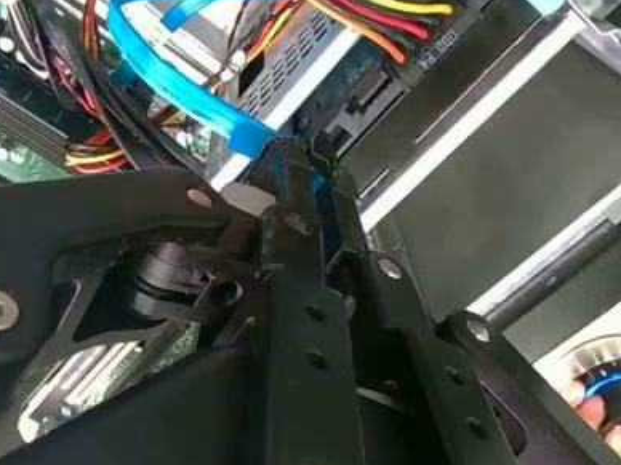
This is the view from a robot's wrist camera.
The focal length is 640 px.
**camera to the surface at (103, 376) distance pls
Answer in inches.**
15.4 in

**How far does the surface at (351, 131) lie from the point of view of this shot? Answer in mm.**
172 mm

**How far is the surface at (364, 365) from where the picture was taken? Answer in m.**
0.111 m

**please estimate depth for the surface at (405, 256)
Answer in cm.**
27.3 cm

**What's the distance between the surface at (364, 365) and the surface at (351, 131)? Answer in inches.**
3.1 in

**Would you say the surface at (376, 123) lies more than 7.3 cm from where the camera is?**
Yes

